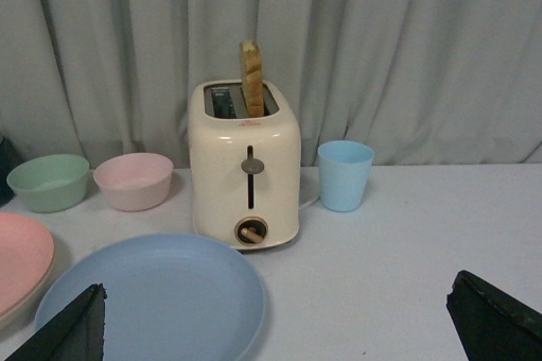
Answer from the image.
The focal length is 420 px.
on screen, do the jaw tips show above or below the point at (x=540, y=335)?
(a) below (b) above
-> b
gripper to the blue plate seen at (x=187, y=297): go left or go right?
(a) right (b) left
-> b
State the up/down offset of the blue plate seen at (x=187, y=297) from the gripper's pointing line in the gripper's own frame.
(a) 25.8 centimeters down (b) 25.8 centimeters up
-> a
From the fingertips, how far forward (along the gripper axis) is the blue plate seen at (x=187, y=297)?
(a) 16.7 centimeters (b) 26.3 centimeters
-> b
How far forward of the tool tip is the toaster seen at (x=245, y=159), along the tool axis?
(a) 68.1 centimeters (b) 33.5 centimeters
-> b
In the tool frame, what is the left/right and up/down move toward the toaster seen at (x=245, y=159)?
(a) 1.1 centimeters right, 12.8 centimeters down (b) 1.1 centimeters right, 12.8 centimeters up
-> a
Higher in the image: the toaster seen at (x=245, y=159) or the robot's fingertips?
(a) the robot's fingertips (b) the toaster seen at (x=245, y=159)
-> b
